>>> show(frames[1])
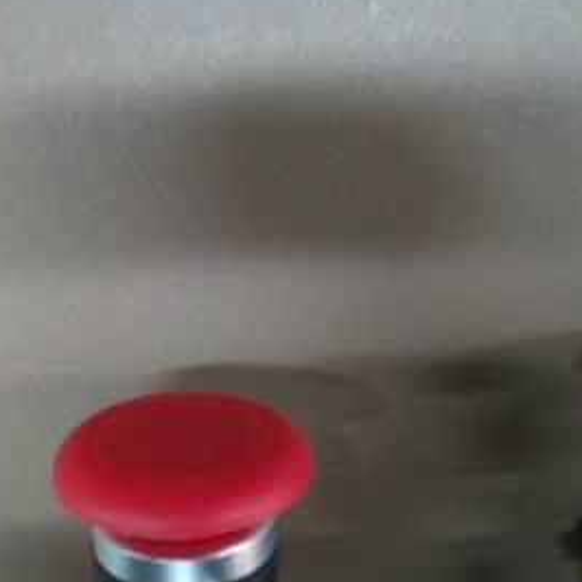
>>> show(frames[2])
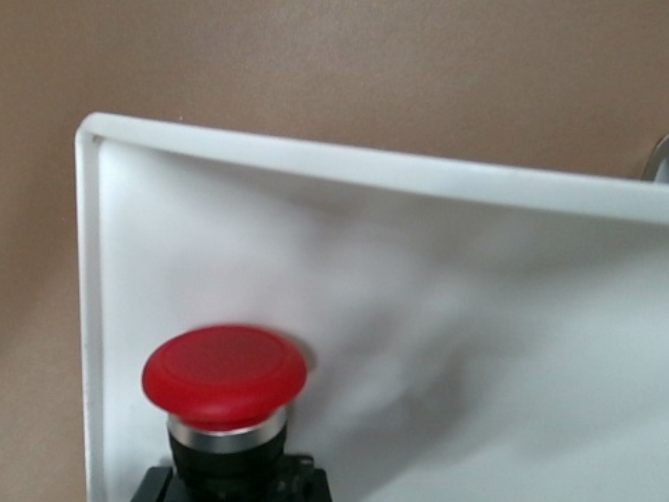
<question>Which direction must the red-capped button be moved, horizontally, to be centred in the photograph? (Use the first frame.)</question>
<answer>Right.</answer>
